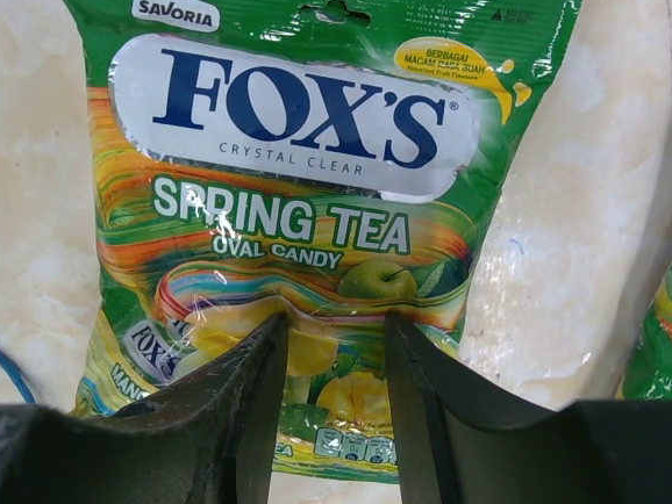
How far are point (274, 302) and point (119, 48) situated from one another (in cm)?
8.1

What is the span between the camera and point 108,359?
0.501 feet

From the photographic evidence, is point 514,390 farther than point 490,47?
Yes

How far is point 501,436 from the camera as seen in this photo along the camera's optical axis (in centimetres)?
4.4

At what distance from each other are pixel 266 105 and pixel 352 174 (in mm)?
29

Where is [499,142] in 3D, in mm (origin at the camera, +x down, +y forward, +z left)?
(-30, 124, -45)

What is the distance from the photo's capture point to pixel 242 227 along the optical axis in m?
0.126

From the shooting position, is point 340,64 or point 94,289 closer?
point 340,64

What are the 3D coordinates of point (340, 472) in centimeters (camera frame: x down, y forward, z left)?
(7.6, 15.6, -0.1)

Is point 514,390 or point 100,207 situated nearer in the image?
point 100,207

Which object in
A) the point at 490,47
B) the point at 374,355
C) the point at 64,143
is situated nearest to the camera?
the point at 490,47

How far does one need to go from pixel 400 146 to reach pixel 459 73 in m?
0.025

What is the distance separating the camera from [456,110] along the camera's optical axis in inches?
4.76

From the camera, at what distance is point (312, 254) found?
0.422ft

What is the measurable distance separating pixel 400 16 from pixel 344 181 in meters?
0.045

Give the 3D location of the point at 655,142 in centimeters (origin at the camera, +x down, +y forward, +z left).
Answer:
(-3.5, 14.2, -10.2)

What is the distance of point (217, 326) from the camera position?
0.459ft

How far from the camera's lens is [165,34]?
0.398ft

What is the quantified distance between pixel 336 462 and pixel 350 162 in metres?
0.101

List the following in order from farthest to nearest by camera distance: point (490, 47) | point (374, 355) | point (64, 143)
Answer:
point (64, 143), point (374, 355), point (490, 47)

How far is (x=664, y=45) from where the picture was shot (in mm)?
135

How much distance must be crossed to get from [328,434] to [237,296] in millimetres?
56

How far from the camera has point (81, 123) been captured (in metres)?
0.159
